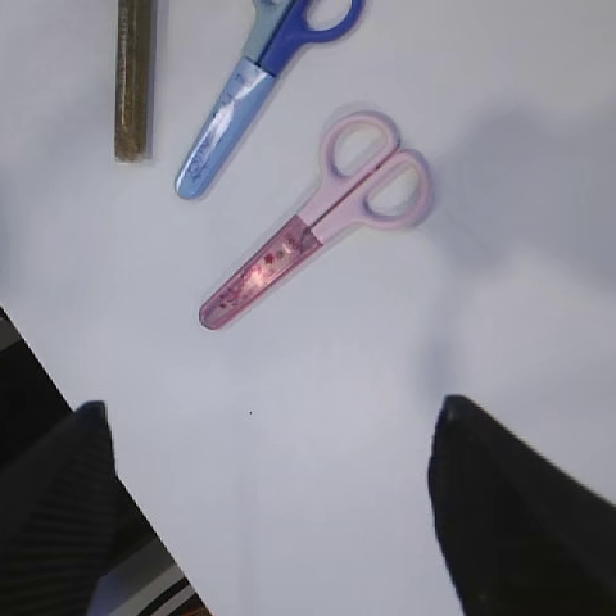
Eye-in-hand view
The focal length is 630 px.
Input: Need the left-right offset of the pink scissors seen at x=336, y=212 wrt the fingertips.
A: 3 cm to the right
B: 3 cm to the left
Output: A
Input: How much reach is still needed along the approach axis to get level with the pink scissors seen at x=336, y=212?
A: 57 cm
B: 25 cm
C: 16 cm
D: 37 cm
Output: C
